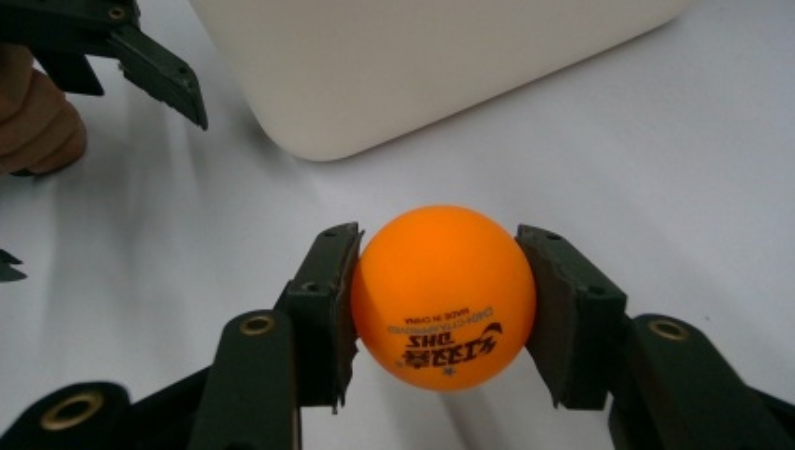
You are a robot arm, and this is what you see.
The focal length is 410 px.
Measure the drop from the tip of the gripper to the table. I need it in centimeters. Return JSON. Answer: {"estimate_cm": 5.0}
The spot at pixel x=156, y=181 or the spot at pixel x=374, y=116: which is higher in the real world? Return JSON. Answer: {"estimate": "spot at pixel x=374, y=116"}
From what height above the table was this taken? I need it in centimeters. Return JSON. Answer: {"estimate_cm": 14.8}
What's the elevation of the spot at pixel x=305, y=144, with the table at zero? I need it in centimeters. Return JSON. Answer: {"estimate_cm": 2.2}
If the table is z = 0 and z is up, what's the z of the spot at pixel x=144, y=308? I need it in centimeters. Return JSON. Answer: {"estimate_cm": 0.0}
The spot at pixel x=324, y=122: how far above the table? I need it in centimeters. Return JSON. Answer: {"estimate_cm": 3.2}
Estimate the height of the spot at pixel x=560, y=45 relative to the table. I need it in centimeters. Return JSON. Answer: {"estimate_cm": 2.5}
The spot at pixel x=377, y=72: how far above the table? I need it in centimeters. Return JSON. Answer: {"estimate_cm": 4.7}
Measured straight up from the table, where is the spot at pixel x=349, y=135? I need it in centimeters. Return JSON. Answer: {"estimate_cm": 2.1}
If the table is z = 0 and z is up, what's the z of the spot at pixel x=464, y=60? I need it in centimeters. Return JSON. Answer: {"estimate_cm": 3.8}
